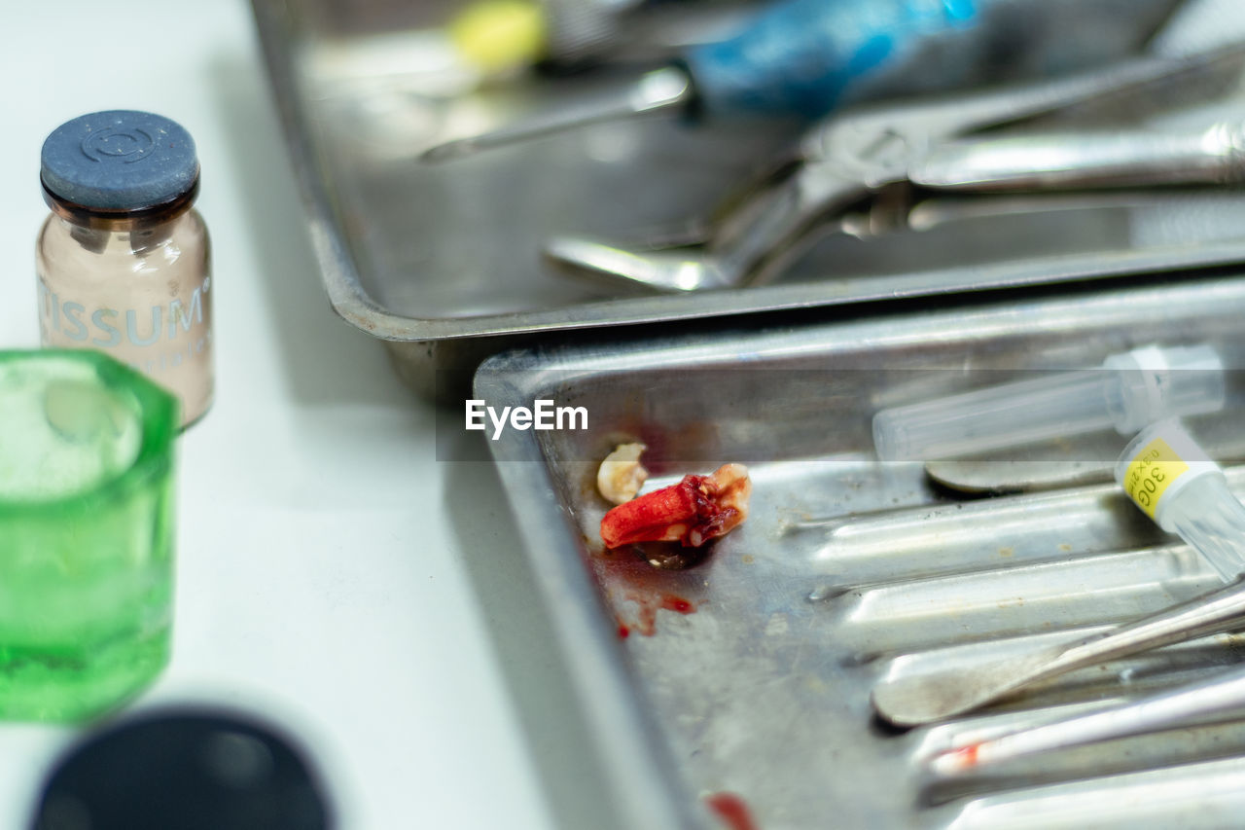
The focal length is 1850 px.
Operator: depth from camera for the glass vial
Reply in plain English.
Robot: The z-distance from the camera to the glass vial is 23.1 centimetres.
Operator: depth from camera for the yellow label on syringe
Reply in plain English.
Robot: The z-distance from the camera to the yellow label on syringe is 24.9 centimetres.
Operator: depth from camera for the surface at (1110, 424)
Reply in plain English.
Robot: The z-distance from the camera to the surface at (1110, 424) is 26.5 centimetres.
